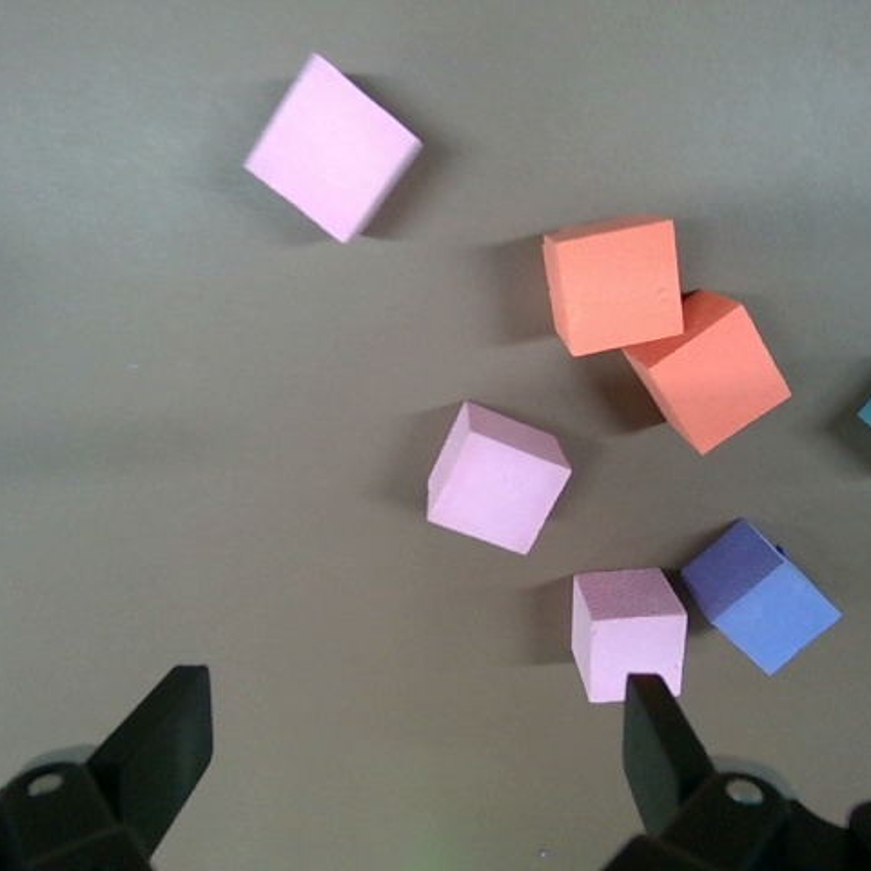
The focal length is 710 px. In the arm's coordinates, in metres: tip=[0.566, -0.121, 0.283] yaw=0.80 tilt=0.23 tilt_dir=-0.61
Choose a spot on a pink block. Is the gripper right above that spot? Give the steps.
Pink block: pixel (498, 479)
Spot straight below the gripper: (427, 399)
Gap right in the image: about 0.039 m
Gap up in the image: about -0.033 m
Image right, in the arm's axes = (cos(yaw), sin(yaw)) = (cos(0.80), sin(0.80)) = (0.697, 0.717)
Image up, in the arm's axes = (-sin(yaw), cos(yaw)) = (-0.717, 0.697)
Move = gap right * image right + gap up * image up = 0.039 * (0.697, 0.717) + (-0.033) * (-0.717, 0.697) = (0.051, 0.005) m
Goal = tip + move = (0.566, -0.121) + (0.051, 0.005) = (0.617, -0.116) m
Distance to move = sqrt(0.051^2 + 0.005^2) = 0.051 m
Lined up (within 0.02 m)? 0.051 >= 0.02, so no
